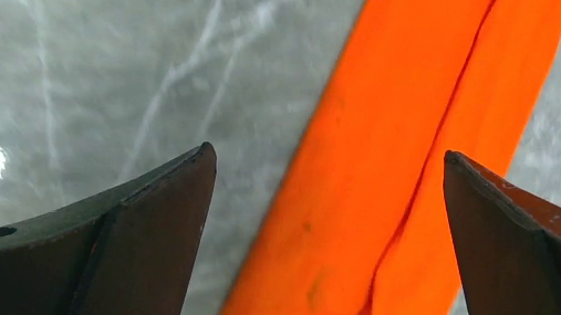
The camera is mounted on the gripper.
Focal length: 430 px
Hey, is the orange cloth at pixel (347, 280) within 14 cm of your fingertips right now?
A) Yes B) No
B

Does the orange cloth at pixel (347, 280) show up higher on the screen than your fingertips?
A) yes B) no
B

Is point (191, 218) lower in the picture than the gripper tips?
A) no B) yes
B

